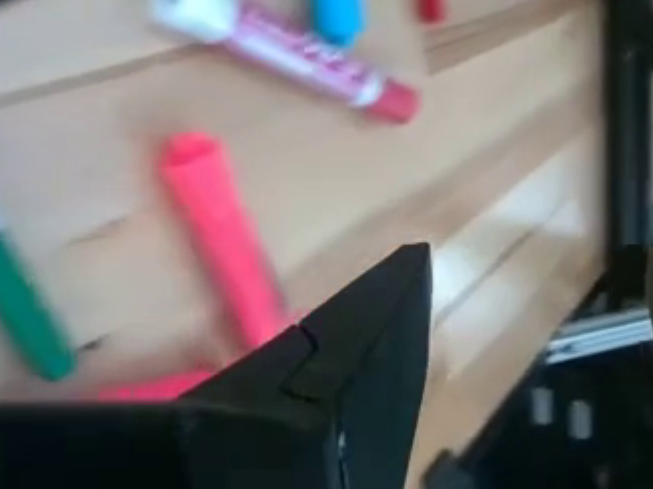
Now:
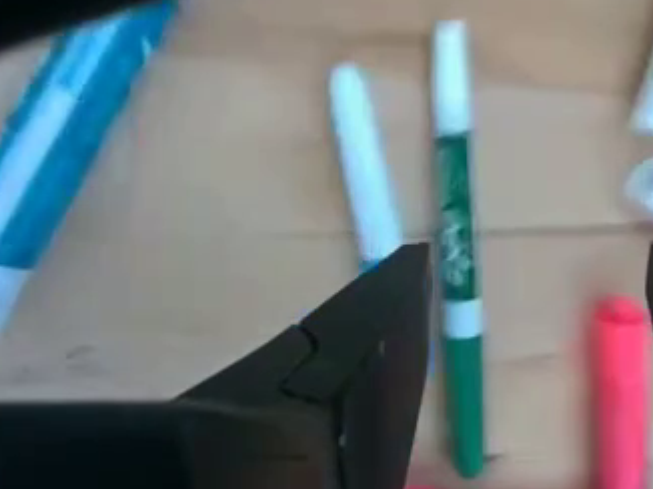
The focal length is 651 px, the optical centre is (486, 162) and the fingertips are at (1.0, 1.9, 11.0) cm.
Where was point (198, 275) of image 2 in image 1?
out of view
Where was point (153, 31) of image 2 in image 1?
out of view
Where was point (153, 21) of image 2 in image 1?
out of view
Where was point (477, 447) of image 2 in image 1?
[59, 345]
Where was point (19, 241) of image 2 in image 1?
out of view
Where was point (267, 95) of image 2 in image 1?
out of view
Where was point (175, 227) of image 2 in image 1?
out of view
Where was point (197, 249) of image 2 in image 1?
out of view
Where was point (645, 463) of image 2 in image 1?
[271, 276]
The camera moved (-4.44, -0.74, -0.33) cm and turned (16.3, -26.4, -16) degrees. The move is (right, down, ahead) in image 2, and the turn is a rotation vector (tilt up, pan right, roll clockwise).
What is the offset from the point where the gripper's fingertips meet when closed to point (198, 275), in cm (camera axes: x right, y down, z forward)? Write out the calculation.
In image 1: out of view, so can't triangulate
Depth ≈ 16.0 cm
Right of the camera = (x - centre x) · depth / focal length = (198 - 486) · 16.0 / 651 = -7.1 cm
Down from the camera = (y - centre y) · depth / focal length = (275 - 162) · 16.0 / 651 = 2.8 cm
Offset = (right, down, depth) - fingertips = (-7.1, 2.8, 16.0) - (1.0, 1.9, 11.0) = (-8.1, 0.9, 5.0) cm
Between the fingers? no
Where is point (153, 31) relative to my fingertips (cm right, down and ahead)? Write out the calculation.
In image 1: out of view, so can't triangulate
Depth ≈ 13.7 cm
Right of the camera = (x - centre x) · depth / focal length = (153 - 486) · 13.7 / 651 = -7.0 cm
Down from the camera = (y - centre y) · depth / focal length = (31 - 162) · 13.7 / 651 = -2.8 cm
Offset = (right, down, depth) - fingertips = (-7.0, -2.8, 13.7) - (1.0, 1.9, 11.0) = (-8.0, -4.7, 2.7) cm
Between the fingers? no
